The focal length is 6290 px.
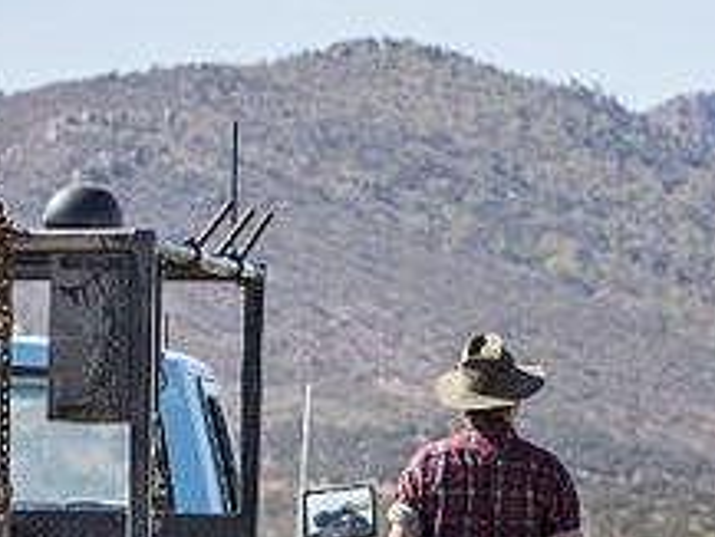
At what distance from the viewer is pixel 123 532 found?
50.6ft

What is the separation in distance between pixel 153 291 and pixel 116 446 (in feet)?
11.5

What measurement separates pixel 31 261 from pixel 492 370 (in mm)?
5167

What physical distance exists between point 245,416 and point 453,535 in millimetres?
3700

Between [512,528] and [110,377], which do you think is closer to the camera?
[110,377]

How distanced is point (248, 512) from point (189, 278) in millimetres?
630

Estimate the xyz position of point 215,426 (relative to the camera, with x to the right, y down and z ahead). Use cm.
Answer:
(-43, 48, 1908)

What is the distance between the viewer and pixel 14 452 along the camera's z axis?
17.6 m

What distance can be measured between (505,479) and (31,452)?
7.93 feet

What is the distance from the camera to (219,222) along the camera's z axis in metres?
16.8

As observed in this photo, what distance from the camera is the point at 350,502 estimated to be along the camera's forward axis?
1879 cm

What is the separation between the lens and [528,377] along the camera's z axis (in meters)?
19.8

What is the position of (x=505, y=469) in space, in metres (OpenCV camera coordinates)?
(0.46, 0.63, 19.67)

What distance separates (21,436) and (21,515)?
2.29m

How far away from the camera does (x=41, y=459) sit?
17.7 m

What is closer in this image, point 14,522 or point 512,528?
point 14,522

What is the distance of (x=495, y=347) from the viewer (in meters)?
20.1

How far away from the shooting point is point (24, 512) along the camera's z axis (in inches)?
609

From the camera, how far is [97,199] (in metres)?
16.0

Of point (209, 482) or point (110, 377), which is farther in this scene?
point (209, 482)

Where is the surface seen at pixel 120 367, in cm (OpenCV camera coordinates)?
(-55, 23, 1470)
